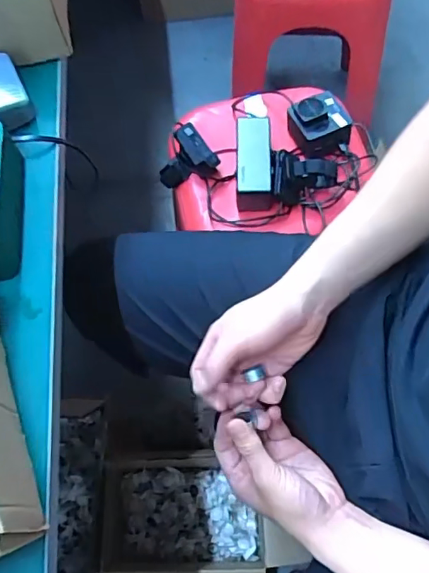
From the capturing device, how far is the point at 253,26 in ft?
3.434

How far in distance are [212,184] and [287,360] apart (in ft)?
1.187

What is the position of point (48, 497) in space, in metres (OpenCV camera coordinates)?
(-0.110, 0.143, 0.325)

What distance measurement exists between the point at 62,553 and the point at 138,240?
59.1 centimetres

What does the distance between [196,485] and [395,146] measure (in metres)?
0.717

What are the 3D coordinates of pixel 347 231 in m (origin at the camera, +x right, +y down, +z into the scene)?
(0.118, -0.046, 0.434)

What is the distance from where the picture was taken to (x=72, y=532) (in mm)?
842

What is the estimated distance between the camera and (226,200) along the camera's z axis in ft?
2.429

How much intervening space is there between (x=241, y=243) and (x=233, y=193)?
185 mm

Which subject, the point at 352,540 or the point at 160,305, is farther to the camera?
the point at 160,305

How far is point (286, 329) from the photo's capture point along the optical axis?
42.9 centimetres

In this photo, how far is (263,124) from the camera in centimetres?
71.8

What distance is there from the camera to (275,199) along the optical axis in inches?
28.12

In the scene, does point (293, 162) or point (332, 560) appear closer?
point (332, 560)

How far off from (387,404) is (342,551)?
13.1 centimetres

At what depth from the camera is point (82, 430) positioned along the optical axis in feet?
3.066

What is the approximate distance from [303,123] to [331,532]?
53.8cm

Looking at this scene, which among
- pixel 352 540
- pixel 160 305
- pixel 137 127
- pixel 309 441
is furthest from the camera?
pixel 137 127

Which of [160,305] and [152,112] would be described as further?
[152,112]

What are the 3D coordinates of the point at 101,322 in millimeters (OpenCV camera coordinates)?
(-138, 46, 607)

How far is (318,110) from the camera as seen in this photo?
28.43 inches

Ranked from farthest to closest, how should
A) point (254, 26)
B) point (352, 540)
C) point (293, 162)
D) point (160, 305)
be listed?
point (254, 26) > point (293, 162) > point (160, 305) > point (352, 540)

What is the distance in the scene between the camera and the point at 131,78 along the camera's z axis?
142.2cm
